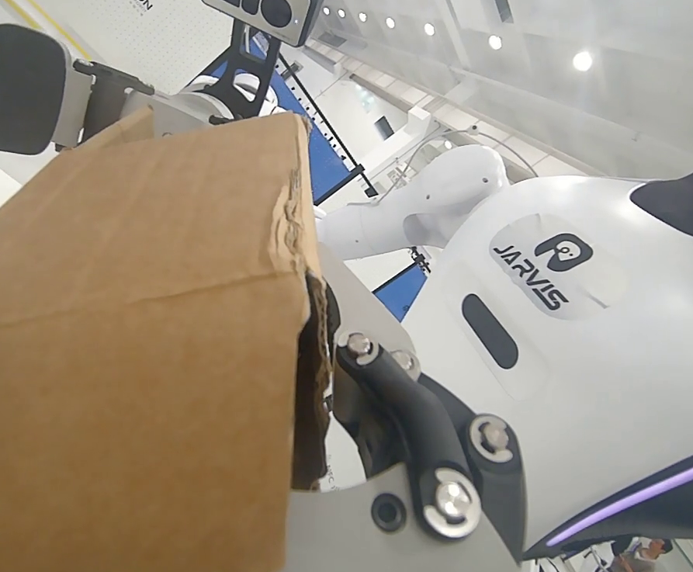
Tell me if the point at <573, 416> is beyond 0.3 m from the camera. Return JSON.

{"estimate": false}

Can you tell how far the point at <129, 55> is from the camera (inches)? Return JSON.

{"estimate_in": 90.0}

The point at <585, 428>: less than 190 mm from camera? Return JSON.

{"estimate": false}

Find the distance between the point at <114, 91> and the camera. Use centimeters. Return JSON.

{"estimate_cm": 17.0}

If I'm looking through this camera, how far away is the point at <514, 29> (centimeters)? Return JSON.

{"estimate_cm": 472.8}

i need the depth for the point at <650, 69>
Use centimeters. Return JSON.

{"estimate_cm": 388.9}

